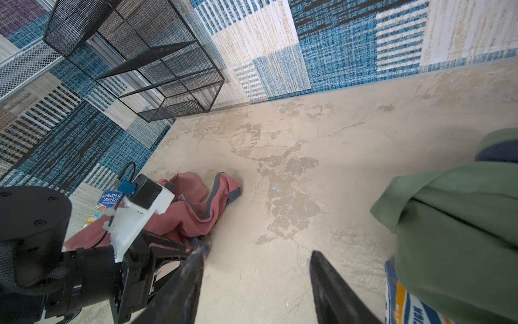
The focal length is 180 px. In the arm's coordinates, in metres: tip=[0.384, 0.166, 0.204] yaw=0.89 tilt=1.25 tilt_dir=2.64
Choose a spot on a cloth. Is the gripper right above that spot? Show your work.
Cloth: at (189, 217)
Spot straight below the gripper: (326, 304)
Offset right in the image ≈ -0.205 m
Offset up in the image ≈ 0.127 m
Image right, in the arm's axes = (cos(yaw), sin(yaw)) = (cos(0.89), sin(0.89)) = (0.629, 0.777)
Image up, in the arm's axes = (-sin(yaw), cos(yaw)) = (-0.777, 0.629)
Move = offset right · image right + offset up · image up = -0.205 · (0.629, 0.777) + 0.127 · (-0.777, 0.629) = (-0.228, -0.079) m
New position = tip + move = (0.384, 0.166) + (-0.228, -0.079) = (0.156, 0.087) m
Distance to move = √((-0.228)² + (-0.079)²) = 0.241 m
Lined up (within 0.02 m)? 0.241 ≥ 0.02, so no
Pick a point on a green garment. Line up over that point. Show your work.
Green garment: at (450, 212)
Spot straight below the gripper: (326, 304)
Offset right in the image ≈ 0.113 m
Offset up in the image ≈ 0.030 m
Image right, in the arm's axes = (cos(yaw), sin(yaw)) = (cos(0.89), sin(0.89)) = (0.629, 0.777)
Image up, in the arm's axes = (-sin(yaw), cos(yaw)) = (-0.777, 0.629)
Move = offset right · image right + offset up · image up = 0.113 · (0.629, 0.777) + 0.030 · (-0.777, 0.629) = (0.048, 0.107) m
New position = tip + move = (0.384, 0.166) + (0.048, 0.107) = (0.432, 0.273) m
Distance to move = √(0.048² + 0.107²) = 0.117 m
Lined up to begin with (within 0.02 m)? 0.117 ≥ 0.02, so no
